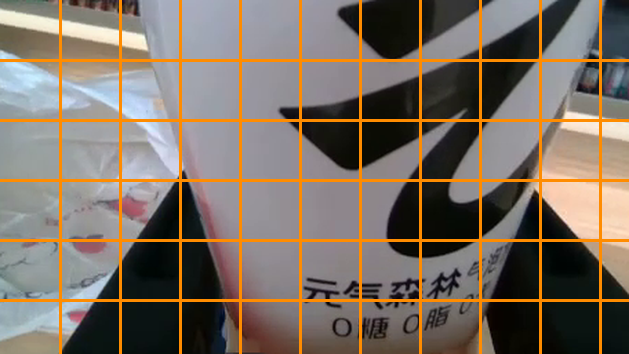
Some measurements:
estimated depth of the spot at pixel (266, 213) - 64 millimetres
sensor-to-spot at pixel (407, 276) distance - 69 millimetres
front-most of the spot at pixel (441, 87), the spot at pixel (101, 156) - the spot at pixel (441, 87)
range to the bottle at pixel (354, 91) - 51 millimetres
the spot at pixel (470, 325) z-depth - 83 millimetres
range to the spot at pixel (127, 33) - 505 millimetres
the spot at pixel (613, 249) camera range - 551 millimetres
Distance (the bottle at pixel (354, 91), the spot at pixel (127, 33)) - 526 millimetres
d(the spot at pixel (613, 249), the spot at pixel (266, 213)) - 616 millimetres
